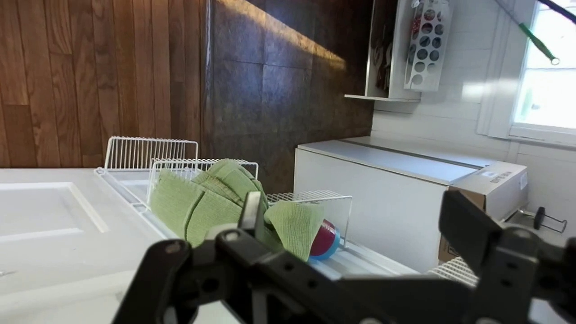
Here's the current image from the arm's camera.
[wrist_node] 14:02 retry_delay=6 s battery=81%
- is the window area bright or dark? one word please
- bright
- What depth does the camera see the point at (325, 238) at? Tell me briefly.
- About 24.5 inches from the camera.
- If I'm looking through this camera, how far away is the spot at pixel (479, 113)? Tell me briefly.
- I'd estimate 61.1 inches.
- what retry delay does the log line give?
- the retry delay is 6 s.
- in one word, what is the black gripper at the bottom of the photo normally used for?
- grasping
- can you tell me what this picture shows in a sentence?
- a black gripper is in front of a white wire rack with green cloths on it, in a room with wood and dark tiled flooring, white furniture and a bright window.
